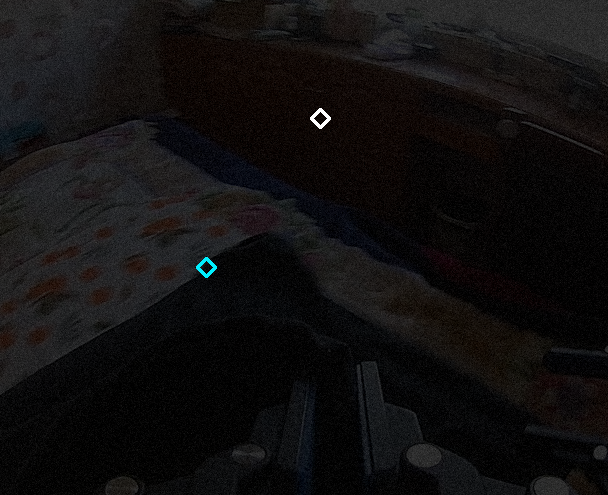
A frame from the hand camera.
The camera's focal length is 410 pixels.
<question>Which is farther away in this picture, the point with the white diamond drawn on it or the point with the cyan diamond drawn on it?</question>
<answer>the point with the white diamond drawn on it</answer>
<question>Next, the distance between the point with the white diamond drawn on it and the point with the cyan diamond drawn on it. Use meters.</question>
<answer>about 1.241 m</answer>
